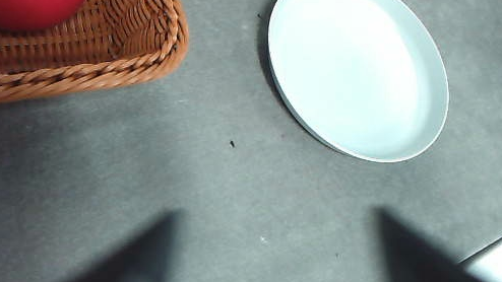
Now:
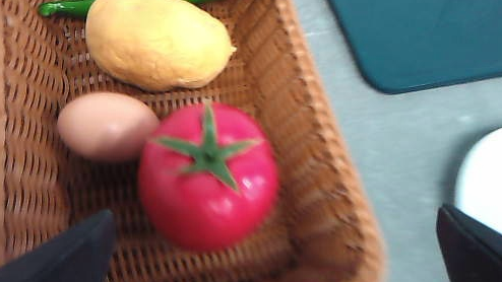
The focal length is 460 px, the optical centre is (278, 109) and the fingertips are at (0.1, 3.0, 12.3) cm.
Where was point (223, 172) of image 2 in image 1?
out of view
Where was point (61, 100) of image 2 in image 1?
out of view
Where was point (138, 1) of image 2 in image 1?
out of view
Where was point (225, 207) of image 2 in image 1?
out of view
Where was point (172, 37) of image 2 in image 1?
out of view
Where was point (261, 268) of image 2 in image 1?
[80, 61]
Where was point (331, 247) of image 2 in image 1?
[144, 35]
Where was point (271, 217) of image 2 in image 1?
[93, 21]
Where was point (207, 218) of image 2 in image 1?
out of view
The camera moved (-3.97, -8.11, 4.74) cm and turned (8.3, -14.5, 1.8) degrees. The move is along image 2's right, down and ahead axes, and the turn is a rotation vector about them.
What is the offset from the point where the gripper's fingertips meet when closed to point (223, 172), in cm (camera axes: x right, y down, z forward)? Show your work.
Match in image 1: out of view, so can't triangulate
Depth ~ 23.6 cm
Right of the camera = (x - centre x) * depth / focal length = (223 - 278) * 23.6 / 460 = -2.8 cm
Down from the camera = (y - centre y) * depth / focal length = (172 - 109) * 23.6 / 460 = 3.2 cm
Offset = (right, down, depth) - fingertips = (-2.8, 3.2, 23.6) - (0.1, 3.0, 12.3) = (-2.9, 0.2, 11.3) cm
Between the fingers? no
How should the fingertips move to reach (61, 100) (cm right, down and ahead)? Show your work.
Match in image 1: out of view, so can't triangulate
Depth ~ 30.8 cm
Right of the camera ~ -14.4 cm
Down from the camera ~ -0.5 cm
Offset = (right, down, depth) - fingertips = (-14.4, -0.5, 30.8) - (0.1, 3.0, 12.3) = (-14.5, -3.5, 18.5) cm
Between the fingers? no
